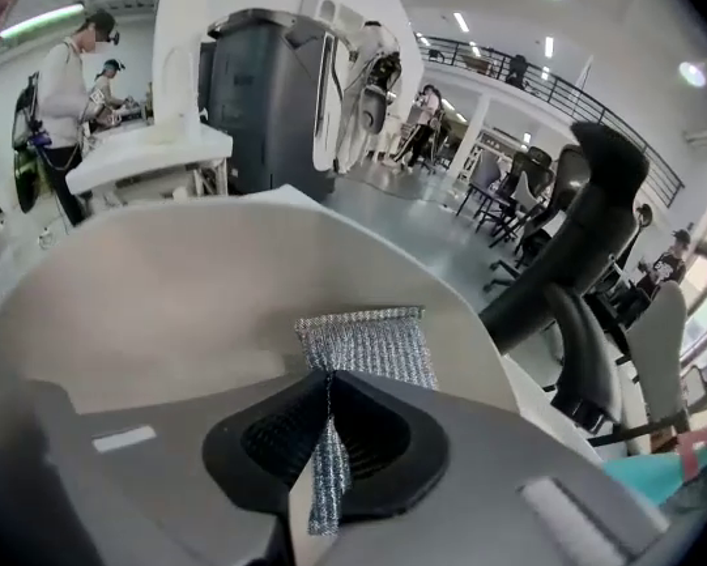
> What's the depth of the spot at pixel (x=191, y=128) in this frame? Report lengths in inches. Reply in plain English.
The distance between the lens and the spot at pixel (x=191, y=128) is 17.6 inches.
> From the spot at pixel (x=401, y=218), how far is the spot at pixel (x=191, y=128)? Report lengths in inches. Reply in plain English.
The spot at pixel (x=401, y=218) and the spot at pixel (x=191, y=128) are 59.6 inches apart.
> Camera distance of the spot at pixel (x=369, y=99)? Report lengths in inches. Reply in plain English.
From the viewpoint of this photo, the spot at pixel (x=369, y=99) is 56.2 inches away.
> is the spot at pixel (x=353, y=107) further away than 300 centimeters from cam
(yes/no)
No
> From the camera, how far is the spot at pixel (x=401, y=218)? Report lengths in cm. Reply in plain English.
The distance from the camera to the spot at pixel (x=401, y=218) is 159.6 centimeters.
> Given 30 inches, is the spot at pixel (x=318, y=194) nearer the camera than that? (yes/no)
No
